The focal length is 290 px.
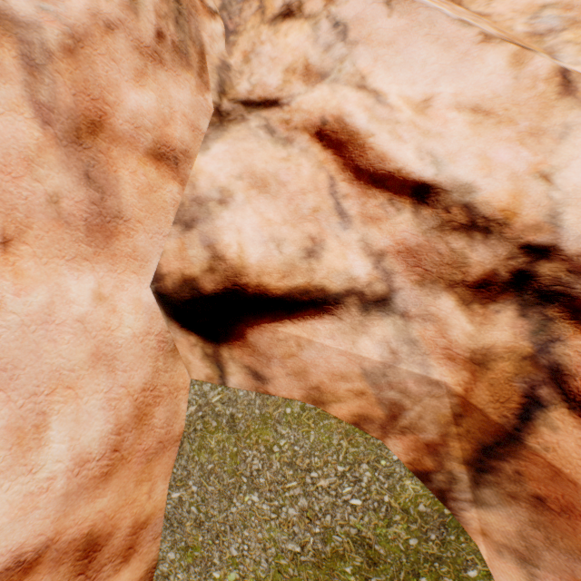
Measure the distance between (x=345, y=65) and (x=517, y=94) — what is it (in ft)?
6.32

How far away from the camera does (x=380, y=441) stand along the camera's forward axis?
2.68 m

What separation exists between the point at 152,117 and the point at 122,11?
1109 mm

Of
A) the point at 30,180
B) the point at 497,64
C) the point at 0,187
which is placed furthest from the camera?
the point at 497,64

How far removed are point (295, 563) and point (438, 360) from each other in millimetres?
2221

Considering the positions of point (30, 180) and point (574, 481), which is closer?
point (574, 481)

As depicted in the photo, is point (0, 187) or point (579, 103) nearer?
point (0, 187)

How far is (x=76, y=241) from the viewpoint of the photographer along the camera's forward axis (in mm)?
2477

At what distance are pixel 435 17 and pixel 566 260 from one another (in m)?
3.01

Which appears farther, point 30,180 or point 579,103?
point 579,103

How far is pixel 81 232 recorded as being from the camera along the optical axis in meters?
2.51

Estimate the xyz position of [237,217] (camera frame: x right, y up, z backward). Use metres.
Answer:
(-0.58, 0.80, -3.20)

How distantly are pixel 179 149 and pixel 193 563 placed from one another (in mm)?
4360

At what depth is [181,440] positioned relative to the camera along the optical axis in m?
2.99

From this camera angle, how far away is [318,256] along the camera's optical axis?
2902mm

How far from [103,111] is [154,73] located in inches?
37.4

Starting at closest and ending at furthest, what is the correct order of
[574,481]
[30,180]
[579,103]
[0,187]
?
[574,481]
[0,187]
[30,180]
[579,103]

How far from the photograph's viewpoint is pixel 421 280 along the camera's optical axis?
8.55 feet

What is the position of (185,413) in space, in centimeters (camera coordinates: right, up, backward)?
(-110, -129, -305)

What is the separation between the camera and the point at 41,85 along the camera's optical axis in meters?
2.43

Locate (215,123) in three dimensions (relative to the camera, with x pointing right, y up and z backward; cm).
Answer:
(-100, 222, -388)

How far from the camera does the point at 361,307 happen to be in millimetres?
2643

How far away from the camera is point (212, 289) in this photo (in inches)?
112
